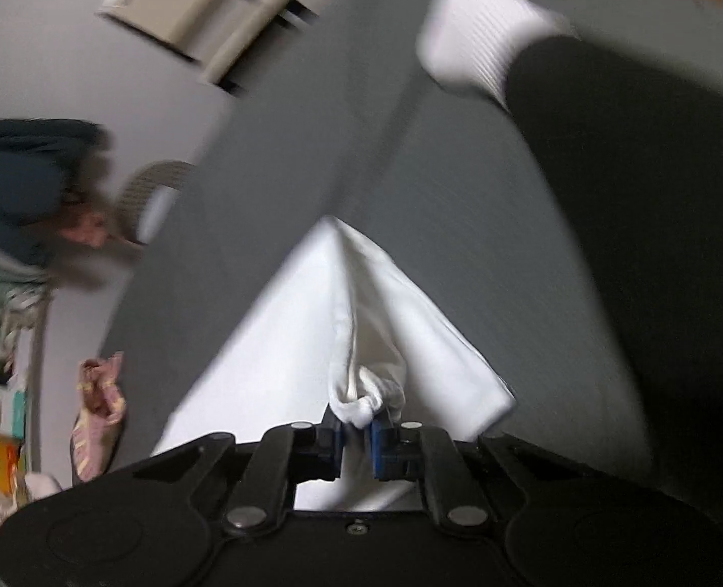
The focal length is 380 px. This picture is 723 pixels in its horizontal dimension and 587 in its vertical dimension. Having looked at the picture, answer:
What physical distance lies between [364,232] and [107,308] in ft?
5.001

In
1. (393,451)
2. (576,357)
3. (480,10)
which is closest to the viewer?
(393,451)

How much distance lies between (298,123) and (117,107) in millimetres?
1378

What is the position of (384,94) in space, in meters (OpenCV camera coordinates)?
(0.020, -0.178, 0.304)

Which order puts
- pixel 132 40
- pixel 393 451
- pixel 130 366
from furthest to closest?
pixel 132 40, pixel 130 366, pixel 393 451

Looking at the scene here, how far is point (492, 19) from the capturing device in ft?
0.630

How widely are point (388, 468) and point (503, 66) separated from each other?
9.13 inches

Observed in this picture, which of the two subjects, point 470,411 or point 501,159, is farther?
point 501,159

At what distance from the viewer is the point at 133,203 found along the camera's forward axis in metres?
1.486

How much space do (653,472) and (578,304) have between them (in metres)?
0.092

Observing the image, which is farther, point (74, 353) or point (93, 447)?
point (74, 353)

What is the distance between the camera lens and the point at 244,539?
49 mm

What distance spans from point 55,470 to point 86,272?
947mm

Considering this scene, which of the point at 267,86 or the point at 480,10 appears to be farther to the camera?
the point at 267,86

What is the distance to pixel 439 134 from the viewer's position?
0.255 m

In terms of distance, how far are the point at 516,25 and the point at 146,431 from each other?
1.924 ft

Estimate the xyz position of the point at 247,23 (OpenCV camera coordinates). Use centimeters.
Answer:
(-35.2, -85.8, 92.6)

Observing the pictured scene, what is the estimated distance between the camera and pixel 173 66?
120.1cm

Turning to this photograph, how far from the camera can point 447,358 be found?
0.649ft

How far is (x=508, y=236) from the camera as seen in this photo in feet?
0.667

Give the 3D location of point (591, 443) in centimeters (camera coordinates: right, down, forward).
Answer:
(10.8, 6.8, 14.3)

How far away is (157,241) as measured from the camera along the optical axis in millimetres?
551

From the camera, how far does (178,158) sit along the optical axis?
1.503m
